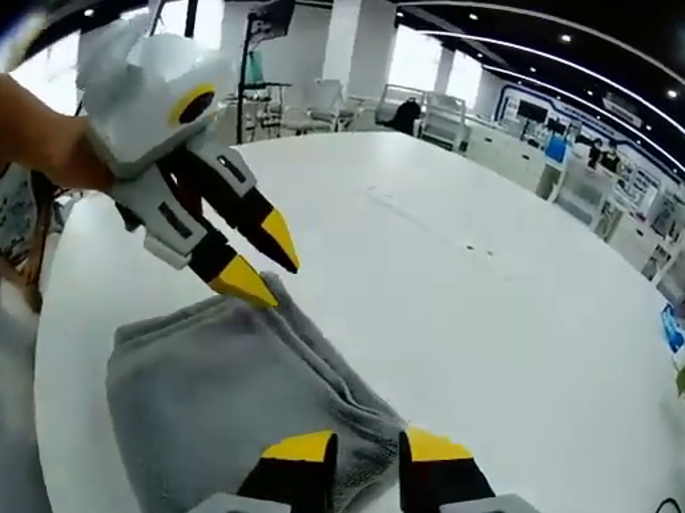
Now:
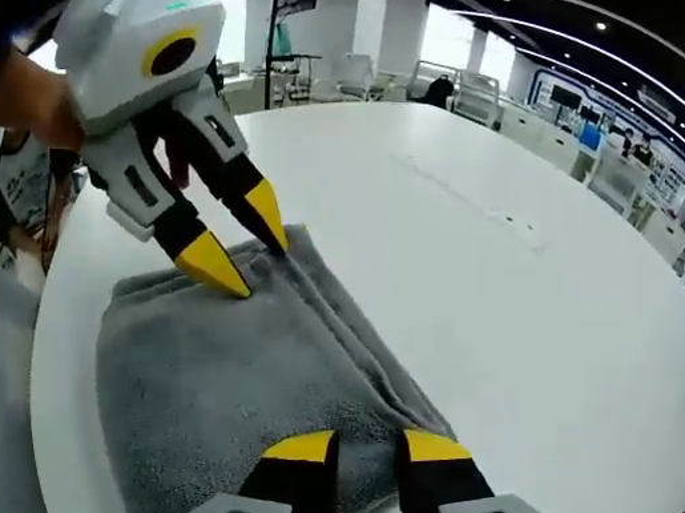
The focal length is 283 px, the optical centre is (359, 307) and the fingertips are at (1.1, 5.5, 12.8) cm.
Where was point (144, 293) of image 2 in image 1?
[144, 338]
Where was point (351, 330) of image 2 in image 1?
[326, 362]
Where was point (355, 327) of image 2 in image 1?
[329, 360]
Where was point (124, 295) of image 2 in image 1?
[126, 342]
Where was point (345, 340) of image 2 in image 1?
[322, 372]
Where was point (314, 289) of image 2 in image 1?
[289, 328]
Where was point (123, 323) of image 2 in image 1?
[128, 367]
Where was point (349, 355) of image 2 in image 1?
[329, 384]
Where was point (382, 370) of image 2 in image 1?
[357, 398]
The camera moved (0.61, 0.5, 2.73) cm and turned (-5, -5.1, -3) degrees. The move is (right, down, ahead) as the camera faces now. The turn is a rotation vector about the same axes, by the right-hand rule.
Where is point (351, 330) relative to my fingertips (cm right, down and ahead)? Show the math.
In image 1: (326, 362)
Lens distortion: small
Corrected for the turn = (326, 362) rotated by (5, 5.1, 3) degrees = (349, 335)
Shift in y = 335 - 330 = 5 px, too small to triangulate
Depth by eye: about 16.6 cm
Right of the camera = (x - centre x) * depth / focal length = (351 - 359) * 16.6 / 283 = -0.5 cm
Down from the camera = (y - centre y) * depth / focal length = (330 - 307) * 16.6 / 283 = 1.3 cm
Offset = (right, down, depth) - fingertips = (-0.5, 1.3, 16.6) - (1.1, 5.5, 12.8) = (-1.6, -4.2, 3.8) cm
Would closing now pinch that exact spot? no
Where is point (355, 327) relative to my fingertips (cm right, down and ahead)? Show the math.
In image 1: (329, 360)
Lens distortion: small
Corrected for the turn = (329, 360) rotated by (5, 5.1, 3) degrees = (352, 334)
Shift in y = 334 - 327 = 7 px, too small to triangulate
Depth by eye: about 16.9 cm
Right of the camera = (x - centre x) * depth / focal length = (355 - 359) * 16.9 / 283 = -0.2 cm
Down from the camera = (y - centre y) * depth / focal length = (327 - 307) * 16.9 / 283 = 1.2 cm
Offset = (right, down, depth) - fingertips = (-0.2, 1.2, 16.9) - (1.1, 5.5, 12.8) = (-1.3, -4.3, 4.1) cm
Would closing now pinch that exact spot? no
